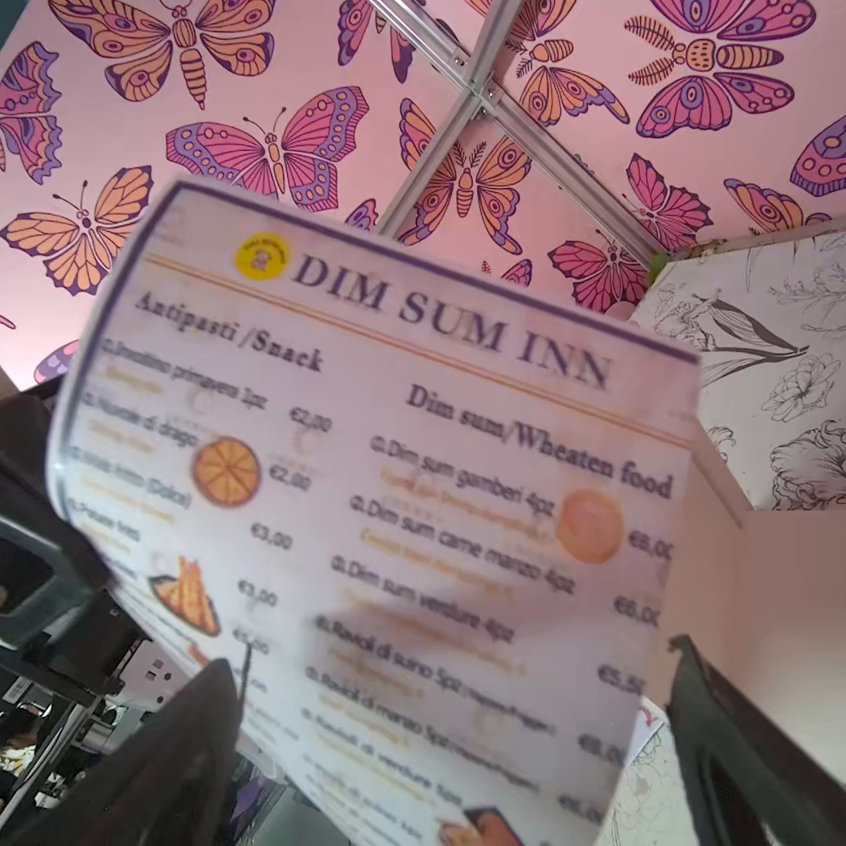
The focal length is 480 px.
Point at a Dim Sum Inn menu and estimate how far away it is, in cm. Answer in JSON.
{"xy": [385, 513], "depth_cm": 9.2}
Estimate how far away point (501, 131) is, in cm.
75.5
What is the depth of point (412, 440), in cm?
9.2
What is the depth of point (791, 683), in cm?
28.6
